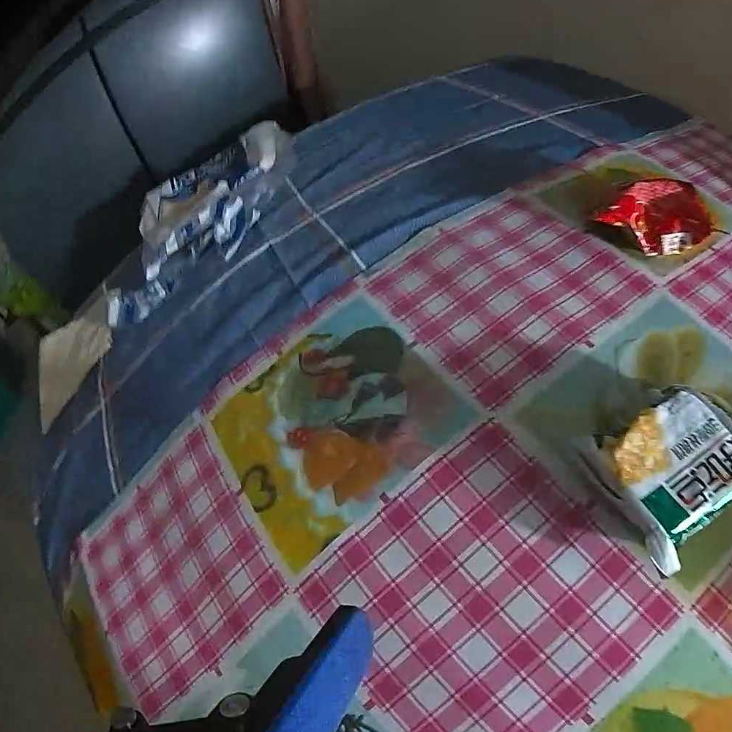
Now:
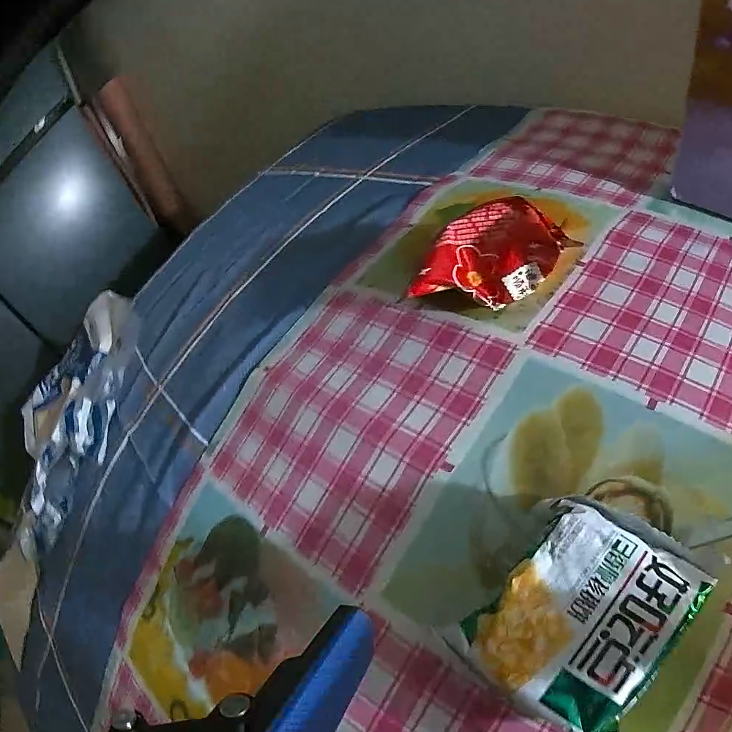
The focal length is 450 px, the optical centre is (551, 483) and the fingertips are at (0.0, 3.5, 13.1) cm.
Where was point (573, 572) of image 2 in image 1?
[680, 426]
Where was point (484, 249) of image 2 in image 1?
[656, 210]
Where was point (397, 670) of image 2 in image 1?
[509, 473]
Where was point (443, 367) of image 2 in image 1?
[598, 278]
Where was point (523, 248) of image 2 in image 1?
[684, 220]
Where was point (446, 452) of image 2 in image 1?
[590, 335]
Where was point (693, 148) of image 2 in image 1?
out of view
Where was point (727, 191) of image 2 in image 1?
out of view
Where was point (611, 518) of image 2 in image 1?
[709, 405]
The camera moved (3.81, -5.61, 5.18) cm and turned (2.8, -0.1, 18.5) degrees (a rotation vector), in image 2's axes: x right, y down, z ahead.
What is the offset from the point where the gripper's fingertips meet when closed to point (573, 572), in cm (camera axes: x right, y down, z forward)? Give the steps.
Same point in image 1: (680, 426)
Lens distortion: small
With the camera's turn undone = (680, 426) rotated by (-2.8, 0.1, -18.5) degrees = (659, 410)
Parallax in y = 410 − 572 = -162 px
Pixels from centre = 410 − 483 = -73 px
Depth = (focal length × move down − pixels from centre × move ahead) / parallax = (450 × (-5.61) − (-73) × 5.18) / (-162) = (-2524.5 − (-378.14)) / (-162) = -2146.36 / (-162) = 13.2 cm
Right of the camera = (x − centre x) × depth / focal length = (573 − 551) × 13.2 / 450 = 0.6 cm
Down from the camera = (y − centre y) × depth / focal length = (572 − 483) × 13.2 / 450 = 2.6 cm
Offset = (right, down, depth) − fingertips = (0.6, 2.6, 13.2) − (0.0, 3.5, 13.1) = (0.6, -0.9, 0.1) cm
Between the fingers? yes
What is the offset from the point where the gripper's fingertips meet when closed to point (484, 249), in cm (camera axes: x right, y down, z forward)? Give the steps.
Same point in image 1: (656, 210)
Lens distortion: too large to triangulate
Depth by eye ≈ 17.5 cm
Right of the camera ≈ -2.9 cm
Down from the camera ≈ -10.1 cm
Offset = (right, down, depth) − fingertips = (-2.9, -10.1, 17.5) − (0.0, 3.5, 13.1) = (-2.9, -13.6, 4.4) cm
Between the fingers? no
